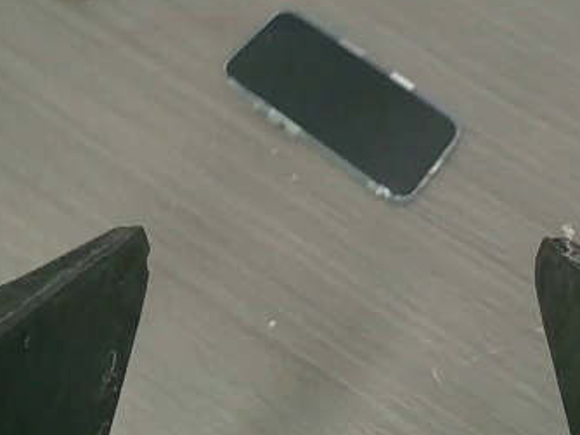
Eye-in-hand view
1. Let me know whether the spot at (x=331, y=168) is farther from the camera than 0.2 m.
Yes
